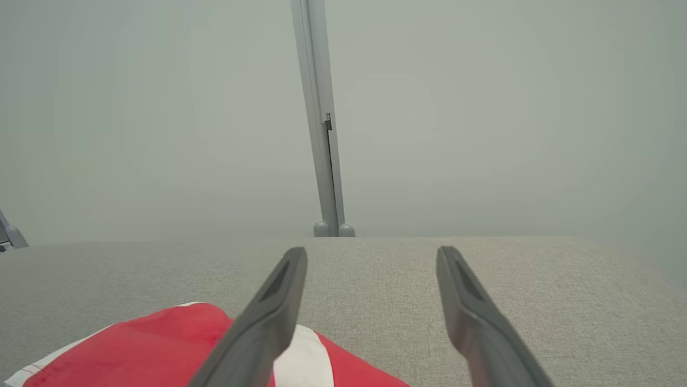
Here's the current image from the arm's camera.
Which would the camera see as farther away: point (22,300) or point (601,163)?
(A) point (22,300)
(B) point (601,163)
B
Could you estimate how far point (40,198) is from the camera?
(A) 12 inches
(B) 37 inches
(C) 7 inches
(D) 21 inches
B
Camera distance of point (665,257)?
(A) 16 inches
(B) 9 inches
(C) 26 inches
C
how far away is point (22,300) from point (665,257)
(A) 14 inches
(B) 46 inches
(C) 84 inches
(D) 25 inches
B
How far would I have to move to get from point (601,163) to point (667,242) in a straight line?
(A) 7 inches
(B) 10 inches
B
